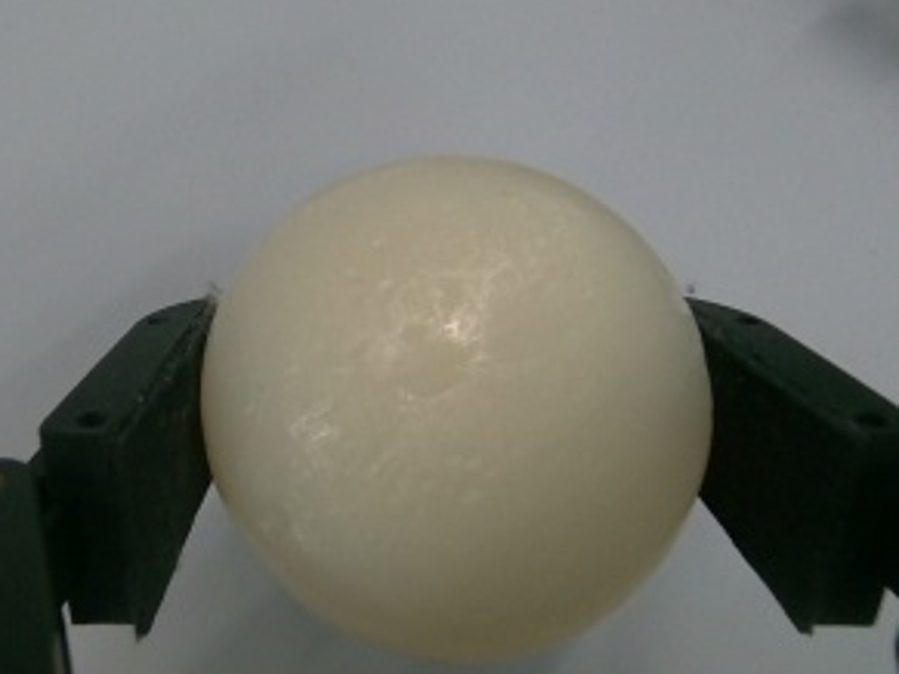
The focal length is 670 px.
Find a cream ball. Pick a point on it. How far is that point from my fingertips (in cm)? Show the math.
Where the fingertips would meet: at (428, 348), depth ≈ 11.4 cm
Cream ball: at (458, 400), depth ≈ 7.1 cm
Forward = object depth - fingertip depth = 7.1 - 11.4 = -4.3 cm
Right of the fingertips ≈ 0.0 cm
Down from the fingertips ≈ 0.3 cm
Straight-line distance = √(forward² + right² + down²) = √((-4.3)² + 0.0² + 0.3²) = 4.3 cm
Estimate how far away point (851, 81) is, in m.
0.19
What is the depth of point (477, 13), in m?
0.20
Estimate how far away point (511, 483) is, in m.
0.07
